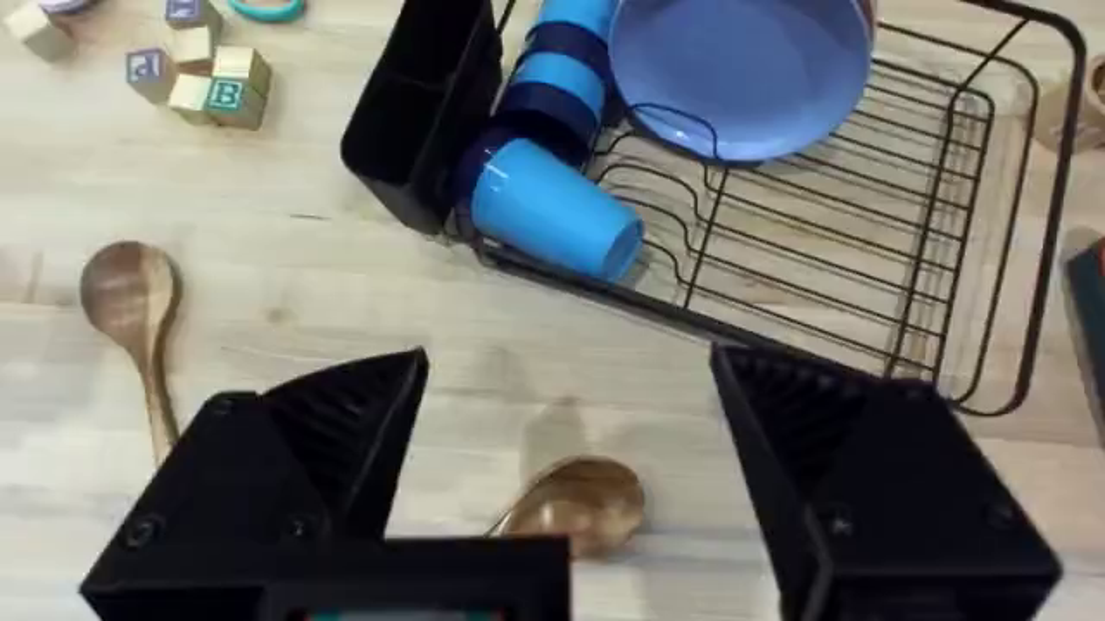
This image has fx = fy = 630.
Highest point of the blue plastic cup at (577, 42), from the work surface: 9.3cm
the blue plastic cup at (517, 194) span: 13.3cm
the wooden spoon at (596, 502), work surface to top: 3.3cm
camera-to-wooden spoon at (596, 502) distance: 43.6cm
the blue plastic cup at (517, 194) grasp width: 6.3cm
